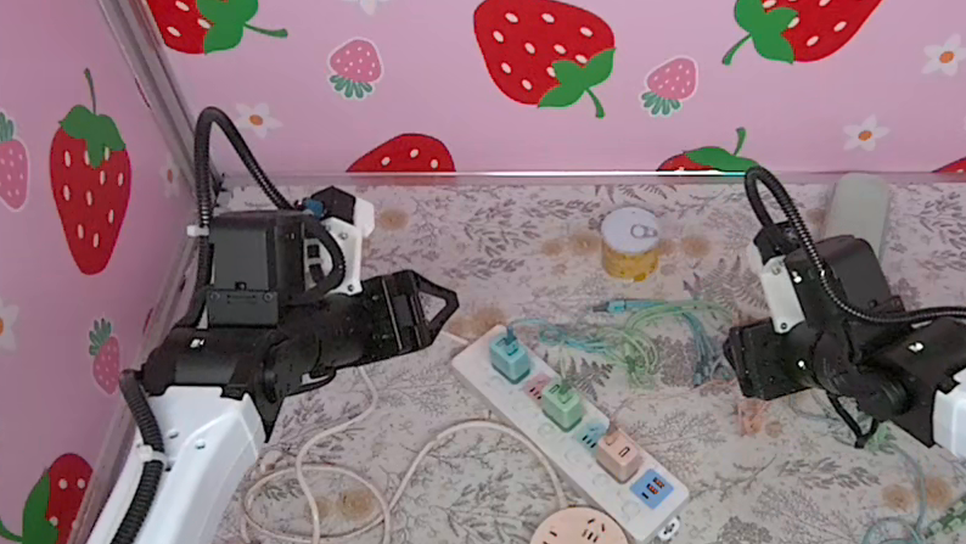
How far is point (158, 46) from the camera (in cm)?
109.6
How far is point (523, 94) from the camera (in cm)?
117.1
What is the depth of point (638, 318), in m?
1.085
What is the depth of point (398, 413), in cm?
101.1
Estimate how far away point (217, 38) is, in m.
1.101
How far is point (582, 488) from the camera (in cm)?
92.3
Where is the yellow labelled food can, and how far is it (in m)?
(629, 236), 1.105 m
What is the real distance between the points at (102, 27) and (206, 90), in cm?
14.8
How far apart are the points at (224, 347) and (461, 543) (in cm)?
43.3
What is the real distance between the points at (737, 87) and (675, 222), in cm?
19.5
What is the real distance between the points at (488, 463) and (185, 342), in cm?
45.8
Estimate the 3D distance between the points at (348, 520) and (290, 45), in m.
0.587
